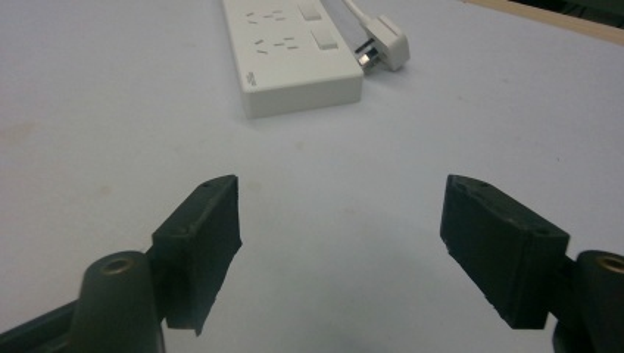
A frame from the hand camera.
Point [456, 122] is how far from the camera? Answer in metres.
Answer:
0.235 m from the camera.
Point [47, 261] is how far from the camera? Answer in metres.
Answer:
0.161 m from the camera.
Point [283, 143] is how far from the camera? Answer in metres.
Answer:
0.216 m from the camera.
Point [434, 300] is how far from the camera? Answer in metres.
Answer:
0.157 m from the camera.
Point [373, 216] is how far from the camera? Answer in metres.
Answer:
0.185 m from the camera.
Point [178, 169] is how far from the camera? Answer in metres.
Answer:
0.199 m from the camera.
